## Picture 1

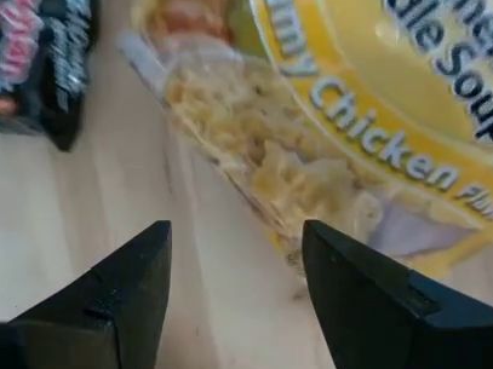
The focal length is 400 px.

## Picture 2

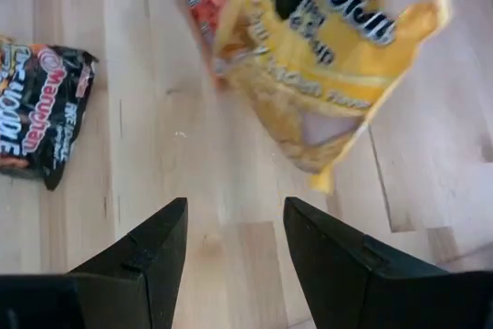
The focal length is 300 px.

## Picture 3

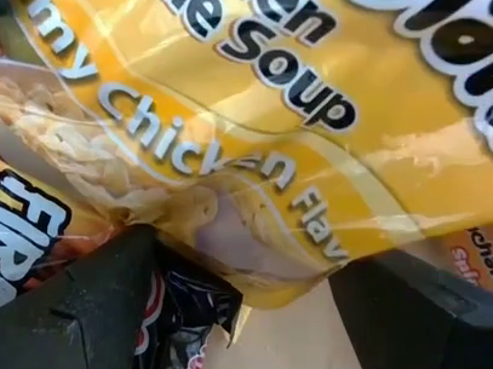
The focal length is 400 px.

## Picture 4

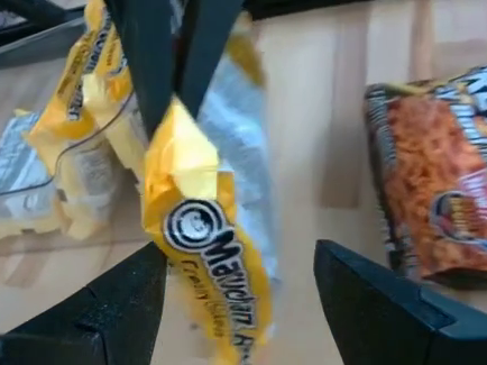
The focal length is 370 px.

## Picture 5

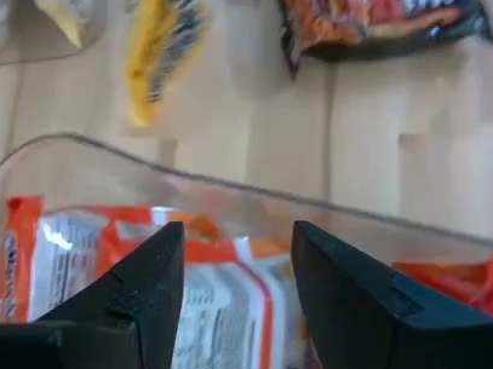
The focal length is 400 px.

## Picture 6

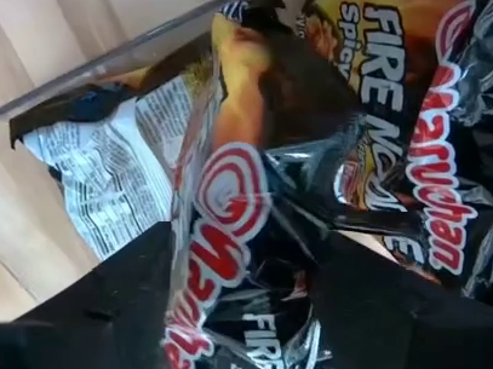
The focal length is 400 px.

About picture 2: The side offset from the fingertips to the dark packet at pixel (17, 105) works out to 0.18 meters to the left.
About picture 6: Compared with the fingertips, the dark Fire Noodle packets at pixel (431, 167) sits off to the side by 0.06 meters to the right.
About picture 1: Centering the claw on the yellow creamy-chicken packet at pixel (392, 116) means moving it 0.04 meters to the right and 0.03 meters up.
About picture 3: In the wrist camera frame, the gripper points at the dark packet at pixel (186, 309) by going down.
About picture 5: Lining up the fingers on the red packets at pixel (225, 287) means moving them 0.00 meters to the left and 0.04 meters down.
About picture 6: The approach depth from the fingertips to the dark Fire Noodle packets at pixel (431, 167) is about 0.02 meters.
